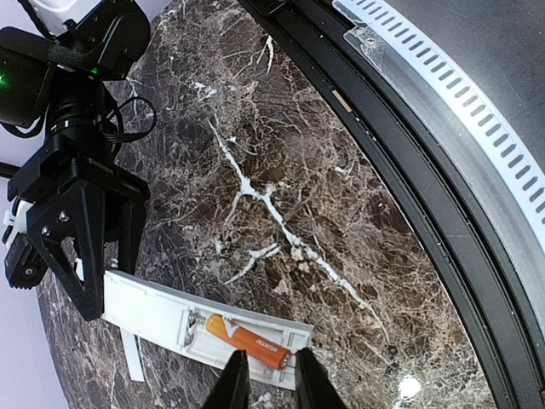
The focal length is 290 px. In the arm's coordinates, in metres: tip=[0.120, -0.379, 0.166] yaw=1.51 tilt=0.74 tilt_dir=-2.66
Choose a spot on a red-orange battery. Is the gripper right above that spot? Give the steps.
Red-orange battery: at (266, 351)
Going straight down, the gripper lands at: (300, 341)
Offset right in the picture ≈ -0.012 m
Offset up in the picture ≈ -0.003 m
Picture right, in the arm's axes = (cos(yaw), sin(yaw)) = (cos(1.51), sin(1.51)) = (0.061, 0.998)
Picture up, in the arm's axes = (-sin(yaw), cos(yaw)) = (-0.998, 0.061)
Move = offset right × picture right + offset up × picture up = -0.012 × (0.061, 0.998) + (-0.003) × (-0.998, 0.061) = (0.002, -0.012) m
Goal = tip + move = (0.120, -0.379) + (0.002, -0.012) = (0.122, -0.391) m
Distance to move = √(0.002² + (-0.012)²) = 0.012 m
Lined up (within 0.02 m)? 0.012 < 0.02, so yes
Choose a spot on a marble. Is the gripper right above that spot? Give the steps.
Marble: at (273, 219)
Going straight down, the gripper lands at: (300, 341)
Offset right in the picture ≈ -0.069 m
Offset up in the picture ≈ 0.076 m
Picture right, in the arm's axes = (cos(yaw), sin(yaw)) = (cos(1.51), sin(1.51)) = (0.061, 0.998)
Picture up, in the arm's axes = (-sin(yaw), cos(yaw)) = (-0.998, 0.061)
Move = offset right × picture right + offset up × picture up = -0.069 × (0.061, 0.998) + 0.076 × (-0.998, 0.061) = (-0.080, -0.064) m
Goal = tip + move = (0.120, -0.379) + (-0.080, -0.064) = (0.040, -0.443) m
Distance to move = √((-0.080)² + (-0.064)²) = 0.102 m
Lined up (within 0.02 m)? 0.102 ≥ 0.02, so no
